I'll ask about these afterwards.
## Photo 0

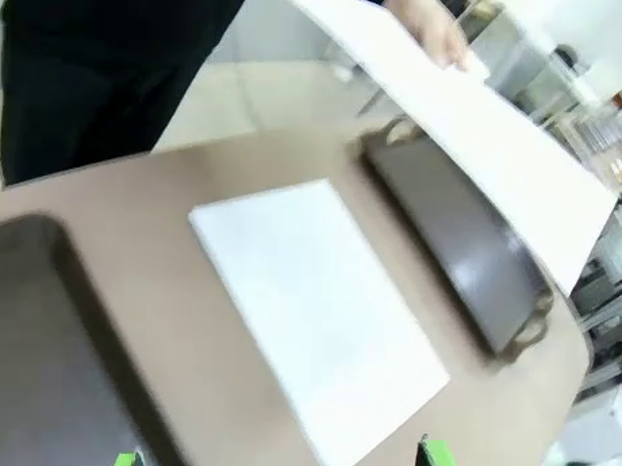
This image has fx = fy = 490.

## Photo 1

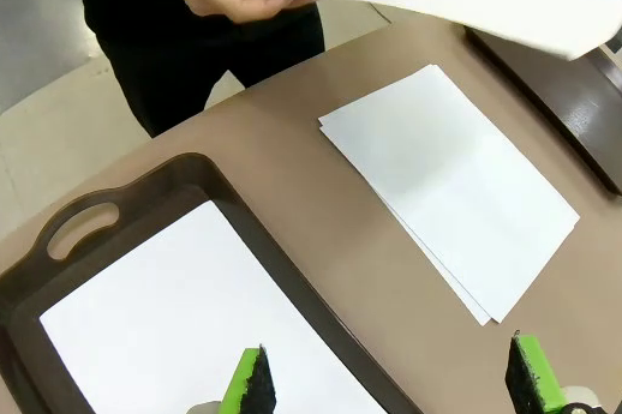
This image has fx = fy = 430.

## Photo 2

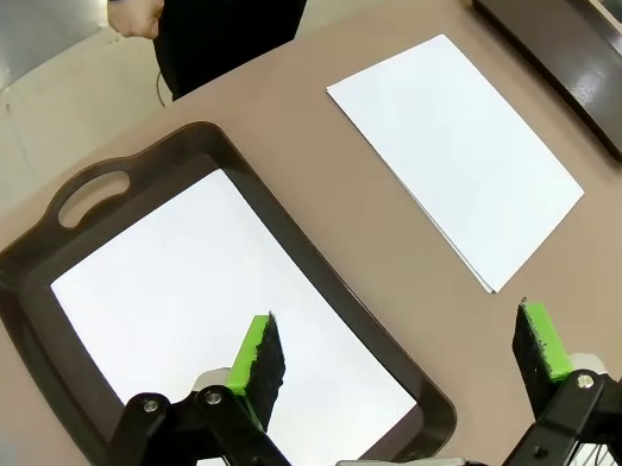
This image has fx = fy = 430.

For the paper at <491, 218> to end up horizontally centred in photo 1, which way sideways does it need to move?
left
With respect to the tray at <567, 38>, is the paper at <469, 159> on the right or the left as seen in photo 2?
left
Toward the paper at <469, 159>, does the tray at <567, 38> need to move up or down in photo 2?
down
